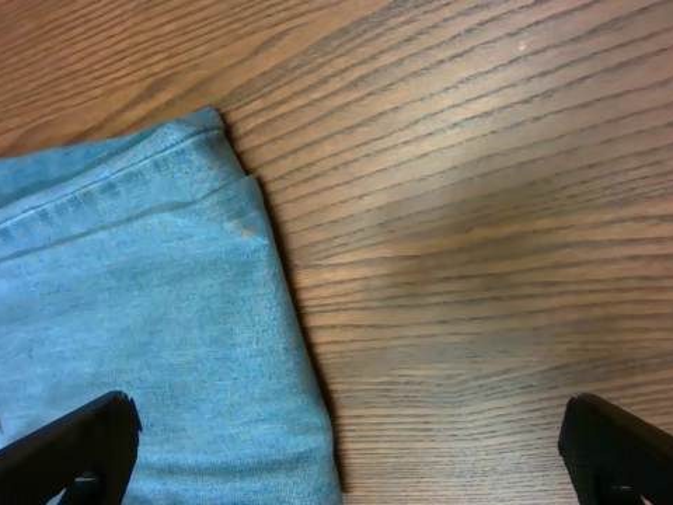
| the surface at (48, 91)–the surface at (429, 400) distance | 293mm. |
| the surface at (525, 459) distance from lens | 235mm. |
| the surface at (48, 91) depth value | 283mm. |
